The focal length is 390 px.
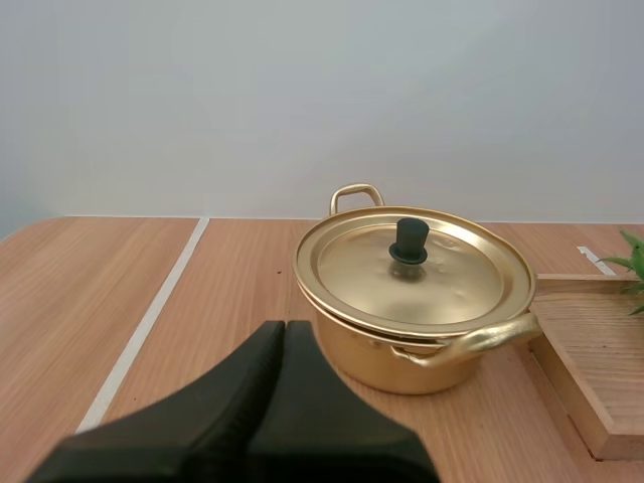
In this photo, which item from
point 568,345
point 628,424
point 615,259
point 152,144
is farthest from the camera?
point 152,144

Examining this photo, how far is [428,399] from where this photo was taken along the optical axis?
26.8 cm

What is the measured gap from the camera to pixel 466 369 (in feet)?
0.860

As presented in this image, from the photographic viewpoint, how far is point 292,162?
45.7cm

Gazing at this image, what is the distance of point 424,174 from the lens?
0.465 meters

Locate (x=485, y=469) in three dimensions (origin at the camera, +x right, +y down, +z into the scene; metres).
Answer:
(0.092, 0.135, 0.227)

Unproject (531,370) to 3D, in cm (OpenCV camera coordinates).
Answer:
(15.2, 9.9, 29.0)

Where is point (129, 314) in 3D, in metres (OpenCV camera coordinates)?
(-0.174, 0.066, 0.338)

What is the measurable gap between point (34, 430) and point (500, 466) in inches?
11.32

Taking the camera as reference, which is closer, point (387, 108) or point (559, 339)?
point (559, 339)

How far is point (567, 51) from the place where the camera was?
396mm

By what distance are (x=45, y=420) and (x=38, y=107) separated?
13.35 inches

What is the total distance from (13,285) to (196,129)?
0.237 metres

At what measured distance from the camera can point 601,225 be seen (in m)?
0.494

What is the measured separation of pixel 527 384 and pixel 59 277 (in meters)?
0.428

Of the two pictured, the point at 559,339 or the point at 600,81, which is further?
the point at 600,81

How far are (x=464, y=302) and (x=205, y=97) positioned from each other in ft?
1.106

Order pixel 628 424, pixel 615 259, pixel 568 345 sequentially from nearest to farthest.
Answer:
pixel 628 424, pixel 568 345, pixel 615 259

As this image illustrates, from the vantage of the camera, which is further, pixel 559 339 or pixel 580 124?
pixel 580 124

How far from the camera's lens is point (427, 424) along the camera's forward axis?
252 millimetres

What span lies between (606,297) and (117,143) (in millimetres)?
529

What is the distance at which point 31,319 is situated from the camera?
1.087 feet

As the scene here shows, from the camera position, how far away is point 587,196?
480 millimetres
